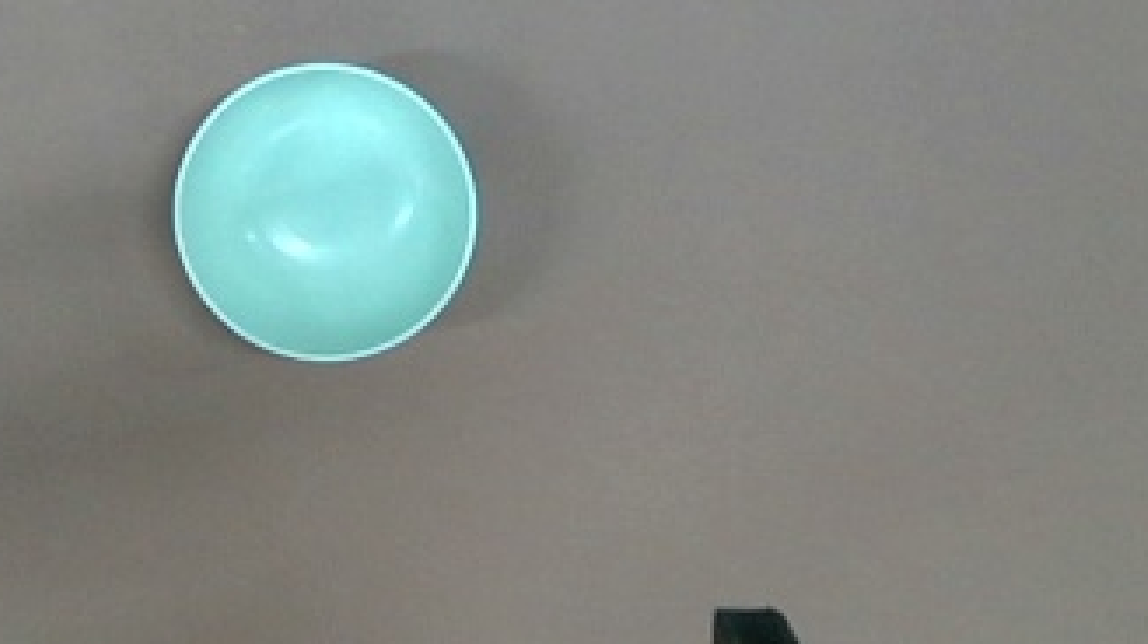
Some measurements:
The true width of the green bowl is 14cm.
